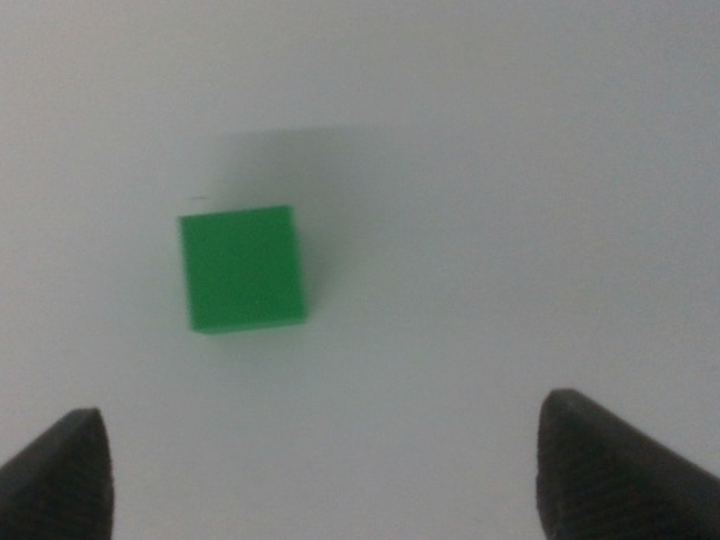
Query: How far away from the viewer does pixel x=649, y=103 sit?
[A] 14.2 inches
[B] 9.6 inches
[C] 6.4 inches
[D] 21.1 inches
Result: [A] 14.2 inches
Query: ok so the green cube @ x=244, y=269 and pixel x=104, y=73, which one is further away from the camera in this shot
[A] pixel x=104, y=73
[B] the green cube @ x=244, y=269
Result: [A] pixel x=104, y=73
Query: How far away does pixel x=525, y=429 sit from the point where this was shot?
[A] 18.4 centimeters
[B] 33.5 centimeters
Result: [B] 33.5 centimeters
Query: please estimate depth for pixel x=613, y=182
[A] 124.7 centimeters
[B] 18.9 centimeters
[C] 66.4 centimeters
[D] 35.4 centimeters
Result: [D] 35.4 centimeters
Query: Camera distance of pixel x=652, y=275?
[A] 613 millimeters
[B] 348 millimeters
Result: [B] 348 millimeters
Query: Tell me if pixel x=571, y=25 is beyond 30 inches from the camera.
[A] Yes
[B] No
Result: [B] No
